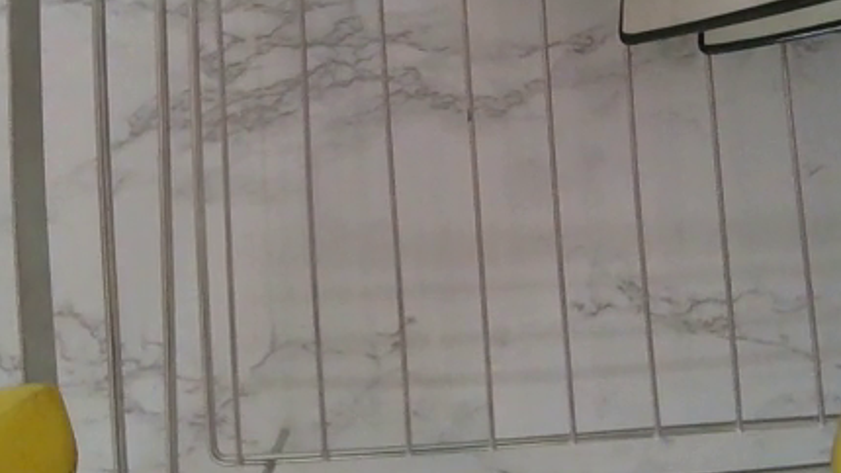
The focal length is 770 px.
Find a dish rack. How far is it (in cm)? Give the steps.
Position in the image: (491, 413)
Edge pixels: (97, 118), (796, 76)
Size in pixels = sqrt((796 - 97)**2 + (118 - 76)**2) = 700 px
Real size ~ 28.0 cm
Distance = focal length * real size / size in pixels = 770 * 28.0 / 700 = 30.8 cm
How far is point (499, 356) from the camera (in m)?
0.301
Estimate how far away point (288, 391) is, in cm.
30.0
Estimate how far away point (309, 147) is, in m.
0.308
